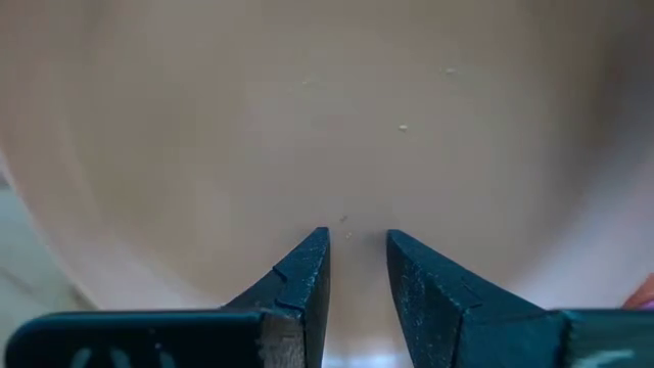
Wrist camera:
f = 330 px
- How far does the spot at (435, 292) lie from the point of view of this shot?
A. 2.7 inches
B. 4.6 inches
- A. 2.7 inches
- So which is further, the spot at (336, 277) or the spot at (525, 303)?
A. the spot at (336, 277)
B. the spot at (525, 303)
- A. the spot at (336, 277)
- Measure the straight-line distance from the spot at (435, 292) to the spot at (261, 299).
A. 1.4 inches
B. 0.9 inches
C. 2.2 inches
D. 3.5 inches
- A. 1.4 inches
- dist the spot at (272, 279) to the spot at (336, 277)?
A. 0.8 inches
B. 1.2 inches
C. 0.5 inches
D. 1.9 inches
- D. 1.9 inches
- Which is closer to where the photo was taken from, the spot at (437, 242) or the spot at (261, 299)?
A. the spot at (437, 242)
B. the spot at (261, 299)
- B. the spot at (261, 299)
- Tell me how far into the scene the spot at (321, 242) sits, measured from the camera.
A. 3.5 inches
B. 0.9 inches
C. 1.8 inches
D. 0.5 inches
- A. 3.5 inches
